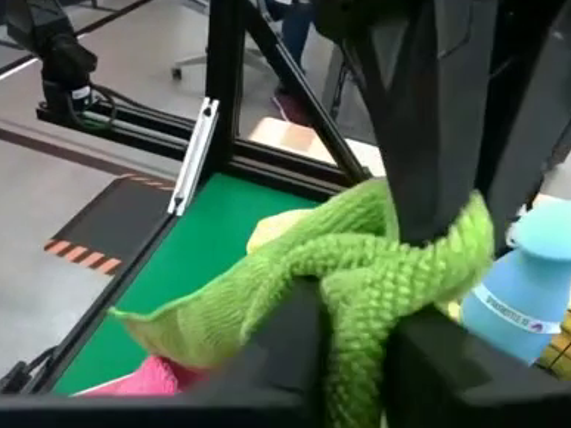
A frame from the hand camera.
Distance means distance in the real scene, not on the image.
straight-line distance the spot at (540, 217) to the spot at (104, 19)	330.5 cm
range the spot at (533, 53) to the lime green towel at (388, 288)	6.0 cm
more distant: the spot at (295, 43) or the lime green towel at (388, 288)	The spot at (295, 43)
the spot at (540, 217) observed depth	29.4 cm
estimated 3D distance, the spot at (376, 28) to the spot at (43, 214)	189.4 cm
